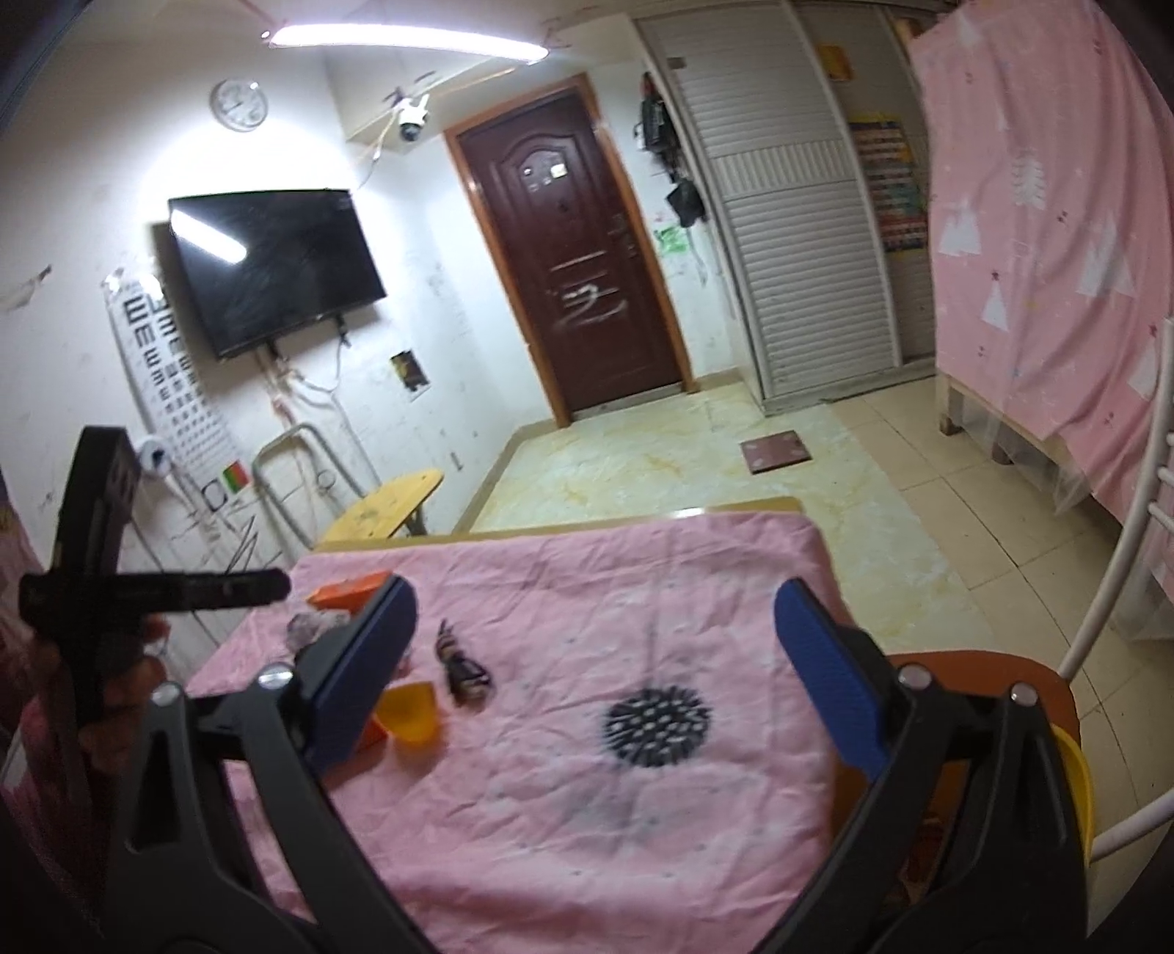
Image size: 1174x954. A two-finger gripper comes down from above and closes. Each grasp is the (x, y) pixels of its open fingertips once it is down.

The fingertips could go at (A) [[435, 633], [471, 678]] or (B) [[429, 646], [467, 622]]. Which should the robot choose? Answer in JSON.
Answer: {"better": "B", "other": "slips"}

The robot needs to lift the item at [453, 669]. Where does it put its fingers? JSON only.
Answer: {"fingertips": [[434, 676], [474, 643]]}

